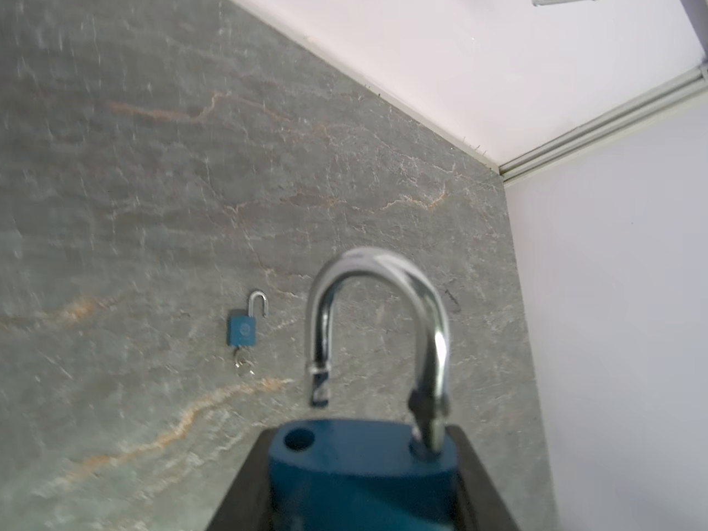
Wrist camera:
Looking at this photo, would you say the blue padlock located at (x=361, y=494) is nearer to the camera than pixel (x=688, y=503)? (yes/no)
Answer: Yes
